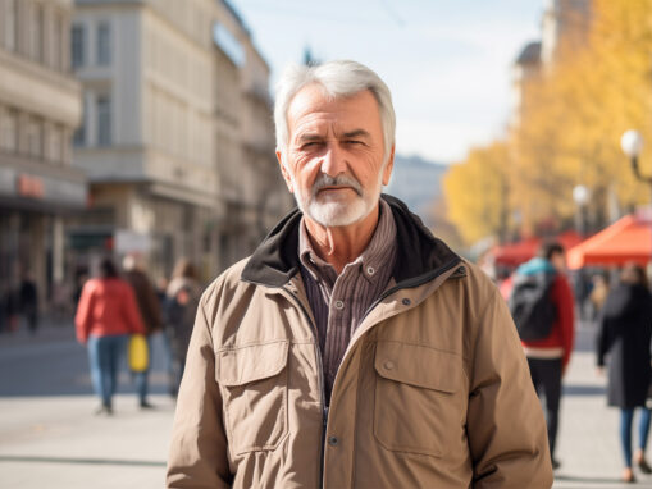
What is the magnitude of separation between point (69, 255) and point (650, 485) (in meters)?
43.5

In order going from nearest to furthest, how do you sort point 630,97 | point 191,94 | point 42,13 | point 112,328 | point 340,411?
point 340,411
point 112,328
point 630,97
point 42,13
point 191,94

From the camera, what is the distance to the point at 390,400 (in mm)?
3056

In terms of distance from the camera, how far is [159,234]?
56116 millimetres

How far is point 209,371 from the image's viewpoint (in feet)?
10.8

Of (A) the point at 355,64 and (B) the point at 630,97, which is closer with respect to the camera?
(A) the point at 355,64

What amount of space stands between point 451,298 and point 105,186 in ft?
163

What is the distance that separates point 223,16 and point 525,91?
68.0 ft

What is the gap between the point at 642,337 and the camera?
1026cm

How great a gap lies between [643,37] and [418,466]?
24804 mm

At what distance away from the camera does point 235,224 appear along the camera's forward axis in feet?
238

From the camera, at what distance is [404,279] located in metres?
3.16

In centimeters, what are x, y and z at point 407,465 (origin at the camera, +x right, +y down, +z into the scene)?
(20, 55, 303)

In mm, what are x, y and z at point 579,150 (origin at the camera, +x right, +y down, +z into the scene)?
(10353, -3843, 49649)

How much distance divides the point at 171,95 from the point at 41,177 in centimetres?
1806

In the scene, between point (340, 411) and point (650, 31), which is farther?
point (650, 31)

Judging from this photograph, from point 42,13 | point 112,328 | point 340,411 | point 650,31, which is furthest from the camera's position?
point 42,13

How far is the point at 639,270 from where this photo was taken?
35.8ft

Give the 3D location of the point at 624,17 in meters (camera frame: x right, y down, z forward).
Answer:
(7.59, -5.78, 30.93)

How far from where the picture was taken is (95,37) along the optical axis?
53.4m

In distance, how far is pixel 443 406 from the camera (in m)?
3.08

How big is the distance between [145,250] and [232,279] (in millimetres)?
45734

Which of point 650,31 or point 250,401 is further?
point 650,31
